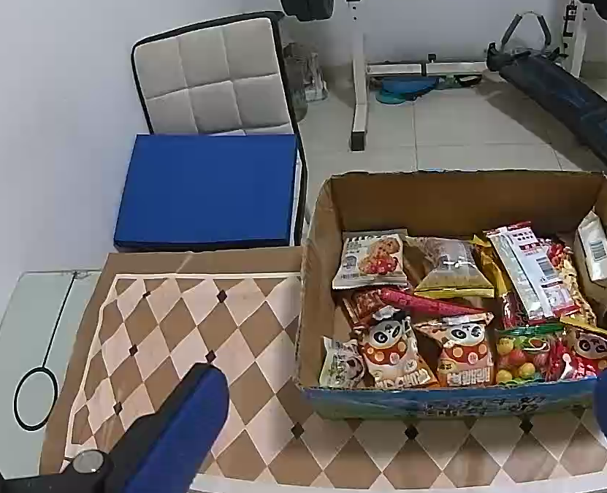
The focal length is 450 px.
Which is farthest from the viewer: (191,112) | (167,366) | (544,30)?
(544,30)

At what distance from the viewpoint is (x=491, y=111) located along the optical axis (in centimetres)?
192.0

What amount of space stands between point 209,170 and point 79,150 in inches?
13.00

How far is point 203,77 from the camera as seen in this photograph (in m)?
1.10

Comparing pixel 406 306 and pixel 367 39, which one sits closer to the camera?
pixel 406 306

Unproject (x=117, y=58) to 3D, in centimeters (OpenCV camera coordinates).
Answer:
(-49.5, -45.7, 99.8)

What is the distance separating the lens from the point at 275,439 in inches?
17.67

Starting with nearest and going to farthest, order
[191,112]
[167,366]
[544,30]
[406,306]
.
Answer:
[406,306] → [167,366] → [191,112] → [544,30]

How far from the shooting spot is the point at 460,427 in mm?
409

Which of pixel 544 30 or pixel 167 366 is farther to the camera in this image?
pixel 544 30

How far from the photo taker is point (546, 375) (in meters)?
0.36

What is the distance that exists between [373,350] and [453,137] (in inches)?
63.81

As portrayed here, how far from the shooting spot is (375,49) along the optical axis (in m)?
2.08

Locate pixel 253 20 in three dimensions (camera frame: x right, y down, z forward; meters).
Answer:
(-0.147, -0.546, 1.002)

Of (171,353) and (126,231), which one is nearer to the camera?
(171,353)

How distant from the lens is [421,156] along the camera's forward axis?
1.81 metres

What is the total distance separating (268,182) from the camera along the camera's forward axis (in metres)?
1.06

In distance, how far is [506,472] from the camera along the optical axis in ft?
1.20

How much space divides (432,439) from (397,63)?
2014mm

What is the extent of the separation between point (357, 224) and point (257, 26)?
70.1 centimetres

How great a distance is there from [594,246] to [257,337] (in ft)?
1.34

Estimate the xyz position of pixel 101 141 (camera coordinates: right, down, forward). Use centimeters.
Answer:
(-48.9, -23.7, 96.5)

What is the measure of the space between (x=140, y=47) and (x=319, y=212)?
33.91 inches
